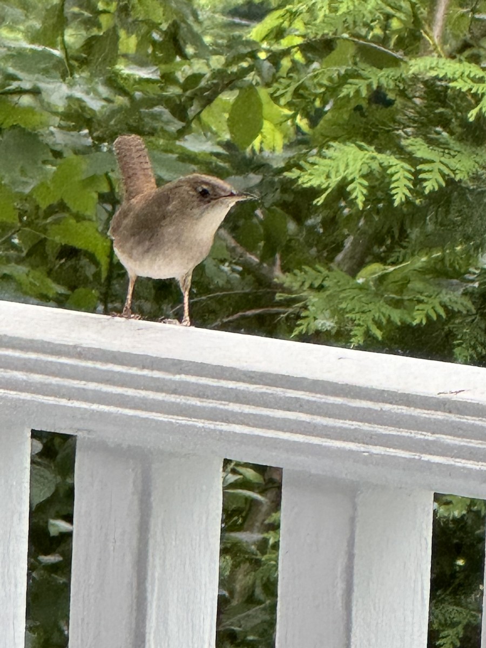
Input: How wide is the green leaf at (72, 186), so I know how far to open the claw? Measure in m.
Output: It's about 0.055 m across.
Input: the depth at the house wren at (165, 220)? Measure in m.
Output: Depth: 0.912 m.
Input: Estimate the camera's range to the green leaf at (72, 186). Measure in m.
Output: 1.160 m, roughly.
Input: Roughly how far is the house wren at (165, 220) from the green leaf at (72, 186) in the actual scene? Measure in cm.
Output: Approximately 26.4 cm.
